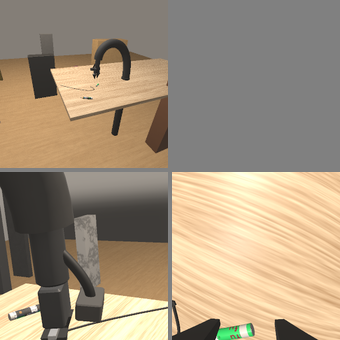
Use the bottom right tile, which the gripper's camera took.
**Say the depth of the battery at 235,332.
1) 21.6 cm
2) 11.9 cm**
2

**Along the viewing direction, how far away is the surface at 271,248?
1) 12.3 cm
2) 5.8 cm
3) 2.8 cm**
1

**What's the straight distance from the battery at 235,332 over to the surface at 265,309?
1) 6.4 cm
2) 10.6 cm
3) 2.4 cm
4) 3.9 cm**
4

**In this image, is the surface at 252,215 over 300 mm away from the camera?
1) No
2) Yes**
1

